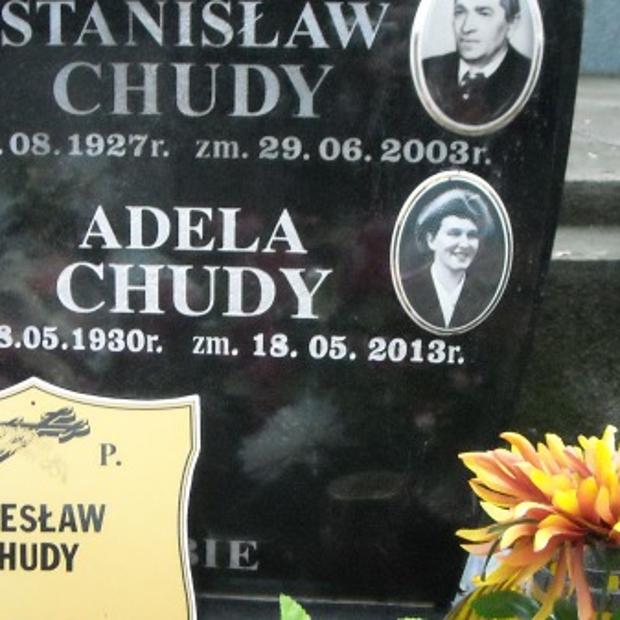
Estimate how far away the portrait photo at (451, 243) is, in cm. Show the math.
Opposite edges: (451, 170), (451, 334)
Physical size ≈ 11.7 cm
Apparent size = 334 - 170 = 164 px
Focal length ≈ 1190 px
Depth = focal length × physical size / apparent size = 1190 × 11.7 / 164 = 84.9 cm
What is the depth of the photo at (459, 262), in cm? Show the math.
Opposite edges: (451, 172), (451, 331)
Physical size ≈ 11.4 cm
Apparent size = 331 - 172 = 159 px
Depth = focal length × physical size / apparent size = 1190 × 11.4 / 159 = 85.3 cm
